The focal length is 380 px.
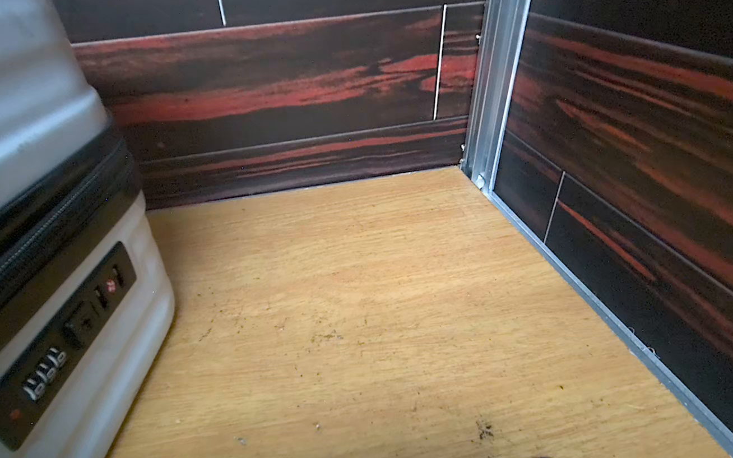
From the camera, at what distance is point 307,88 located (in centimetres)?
42.7

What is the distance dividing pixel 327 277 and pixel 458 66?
0.287 metres

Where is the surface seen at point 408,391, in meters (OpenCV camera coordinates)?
(0.026, 0.098, 0.237)

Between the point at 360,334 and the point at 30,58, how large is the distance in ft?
0.762

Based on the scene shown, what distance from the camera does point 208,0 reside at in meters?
0.361

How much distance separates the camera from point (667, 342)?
30.6cm

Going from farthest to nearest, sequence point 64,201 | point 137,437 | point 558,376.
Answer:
point 558,376 > point 137,437 > point 64,201

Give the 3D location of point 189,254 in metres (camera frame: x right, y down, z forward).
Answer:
(-0.175, 0.024, 0.355)

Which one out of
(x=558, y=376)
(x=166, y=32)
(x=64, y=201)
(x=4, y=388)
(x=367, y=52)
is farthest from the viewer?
(x=367, y=52)

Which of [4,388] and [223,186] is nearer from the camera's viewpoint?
[4,388]

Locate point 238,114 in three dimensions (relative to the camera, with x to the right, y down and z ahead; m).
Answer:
(-0.144, -0.117, 0.419)

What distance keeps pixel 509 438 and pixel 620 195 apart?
0.740 ft

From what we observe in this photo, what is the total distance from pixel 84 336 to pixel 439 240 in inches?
11.70

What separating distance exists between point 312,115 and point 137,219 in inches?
10.17

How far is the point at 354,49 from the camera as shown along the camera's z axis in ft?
1.379

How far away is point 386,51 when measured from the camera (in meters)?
0.432

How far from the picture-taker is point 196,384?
9.23 inches

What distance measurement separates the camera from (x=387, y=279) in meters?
0.329

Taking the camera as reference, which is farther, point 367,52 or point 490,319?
point 367,52

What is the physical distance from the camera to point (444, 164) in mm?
523

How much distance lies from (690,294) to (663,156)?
0.094 metres

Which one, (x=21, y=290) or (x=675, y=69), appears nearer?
(x=21, y=290)

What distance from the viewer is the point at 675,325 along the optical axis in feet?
0.985
